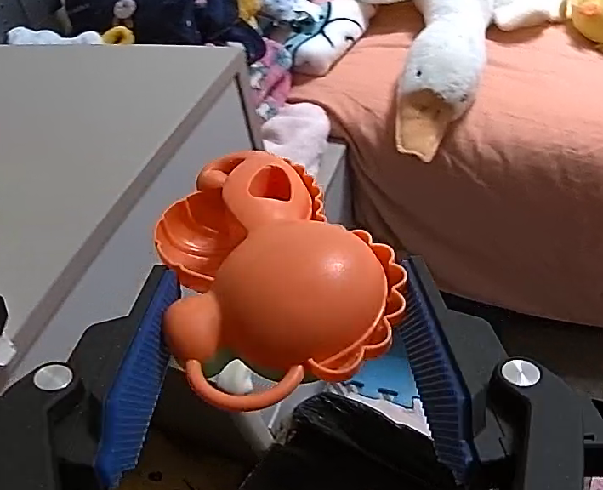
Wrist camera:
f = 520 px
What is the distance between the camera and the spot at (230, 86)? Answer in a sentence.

Along the camera's viewing axis, the spot at (230, 86) is 46.9 cm out.

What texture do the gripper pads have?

The gripper pads have a ridged texture.

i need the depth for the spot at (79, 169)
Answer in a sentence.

The distance between the lens and the spot at (79, 169) is 38.2 cm.

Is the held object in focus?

Yes, fairly sharp

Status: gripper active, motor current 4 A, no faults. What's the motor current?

The motor current is 4 A.

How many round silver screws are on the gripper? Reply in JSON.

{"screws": 2}

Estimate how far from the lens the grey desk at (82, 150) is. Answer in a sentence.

Relative to the camera, the grey desk at (82, 150) sits at a depth of 39.8 cm.

